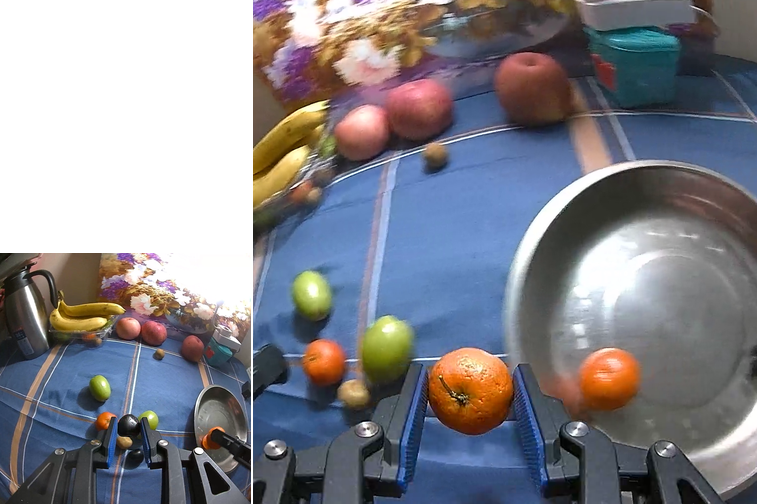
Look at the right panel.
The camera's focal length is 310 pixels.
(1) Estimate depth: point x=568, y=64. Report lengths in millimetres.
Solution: 312
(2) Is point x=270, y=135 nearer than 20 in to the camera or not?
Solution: Yes.
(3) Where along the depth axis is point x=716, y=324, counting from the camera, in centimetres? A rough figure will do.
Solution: 17
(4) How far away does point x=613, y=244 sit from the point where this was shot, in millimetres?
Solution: 214
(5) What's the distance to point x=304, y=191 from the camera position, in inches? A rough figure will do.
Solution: 12
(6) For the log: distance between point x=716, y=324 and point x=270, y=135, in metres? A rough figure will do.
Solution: 0.49
